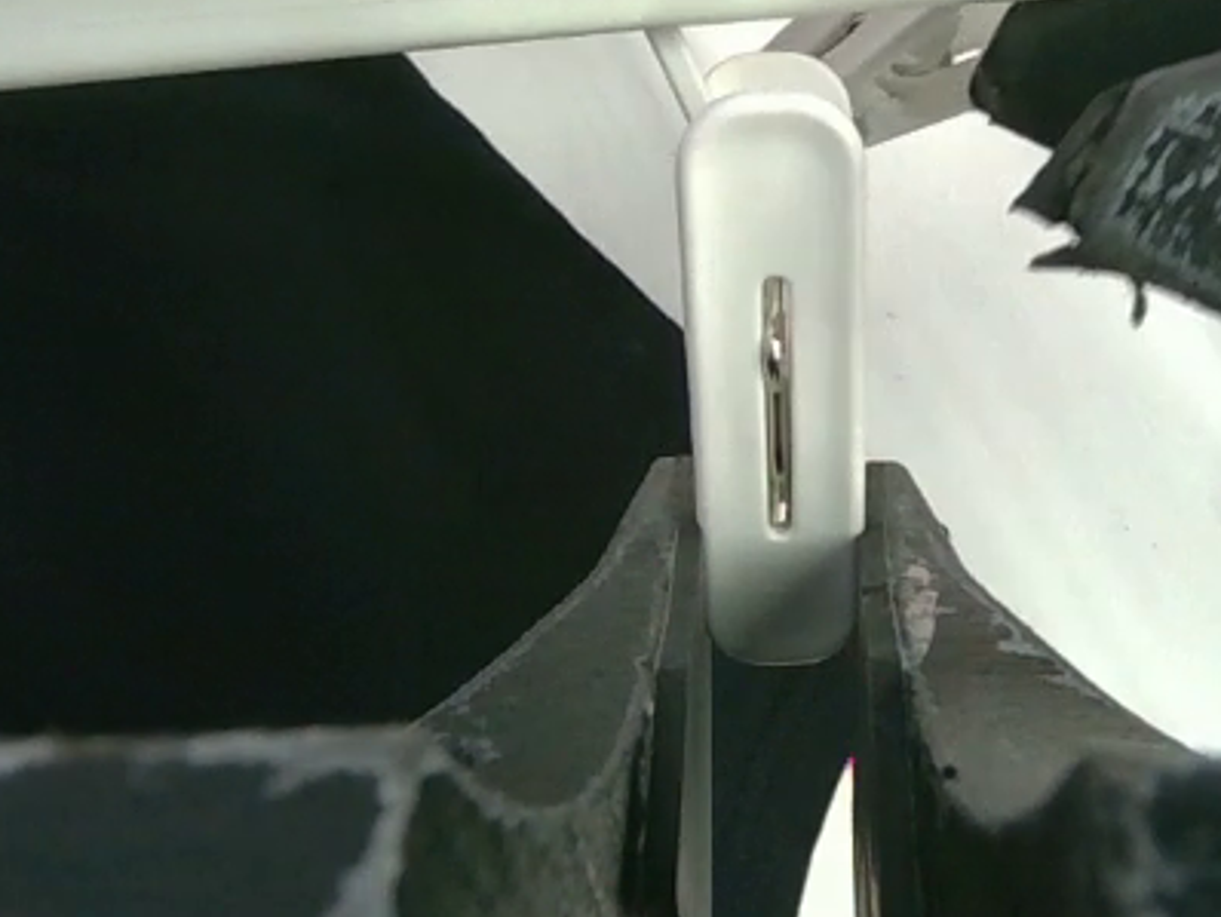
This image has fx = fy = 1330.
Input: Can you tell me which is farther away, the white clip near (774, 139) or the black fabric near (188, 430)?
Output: The black fabric is deeper.
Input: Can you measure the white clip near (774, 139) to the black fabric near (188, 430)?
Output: They're about 4.7 inches apart.
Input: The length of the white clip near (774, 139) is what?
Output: 2.1 inches, roughly.
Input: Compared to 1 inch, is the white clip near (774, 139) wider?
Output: No
